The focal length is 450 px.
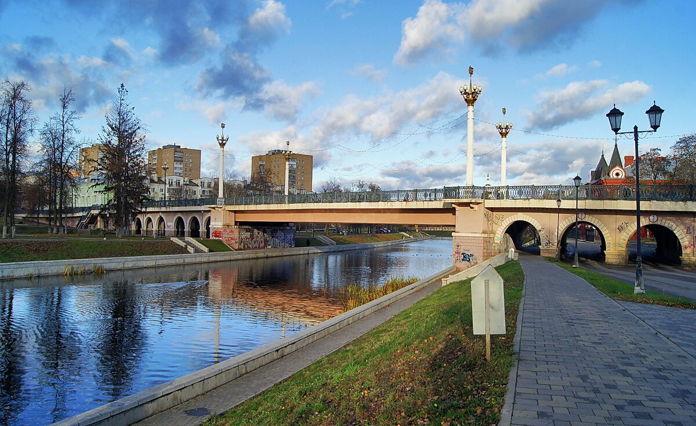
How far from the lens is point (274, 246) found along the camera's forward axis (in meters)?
59.6

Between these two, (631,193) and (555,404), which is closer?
(555,404)

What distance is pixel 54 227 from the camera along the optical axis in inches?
2267

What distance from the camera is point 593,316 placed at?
35.1ft

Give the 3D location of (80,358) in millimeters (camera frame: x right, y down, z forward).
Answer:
(-7863, 4277, 13352)

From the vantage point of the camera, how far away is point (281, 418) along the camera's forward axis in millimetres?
7047

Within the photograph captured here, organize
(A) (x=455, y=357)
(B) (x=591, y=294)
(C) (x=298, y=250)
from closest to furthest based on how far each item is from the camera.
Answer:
(A) (x=455, y=357) < (B) (x=591, y=294) < (C) (x=298, y=250)

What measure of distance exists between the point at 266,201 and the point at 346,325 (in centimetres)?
3512

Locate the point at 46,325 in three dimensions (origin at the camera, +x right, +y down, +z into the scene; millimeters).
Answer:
(-11639, 4327, 17484)

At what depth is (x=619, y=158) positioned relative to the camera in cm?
7762

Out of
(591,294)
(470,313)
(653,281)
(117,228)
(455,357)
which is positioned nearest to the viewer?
(455,357)

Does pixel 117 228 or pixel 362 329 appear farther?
pixel 117 228

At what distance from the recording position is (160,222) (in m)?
69.9

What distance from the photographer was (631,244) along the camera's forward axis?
66.9 meters

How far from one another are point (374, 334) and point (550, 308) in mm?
4683

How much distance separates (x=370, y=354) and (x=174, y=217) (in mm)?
60825

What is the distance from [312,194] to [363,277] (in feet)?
37.5

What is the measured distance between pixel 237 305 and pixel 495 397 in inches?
744

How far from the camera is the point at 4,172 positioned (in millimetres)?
39500

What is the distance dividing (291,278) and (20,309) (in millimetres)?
17883

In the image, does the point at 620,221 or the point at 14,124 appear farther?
the point at 14,124

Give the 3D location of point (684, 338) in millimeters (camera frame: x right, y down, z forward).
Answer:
(6450, 2410, 8703)

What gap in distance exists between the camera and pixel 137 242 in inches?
1679
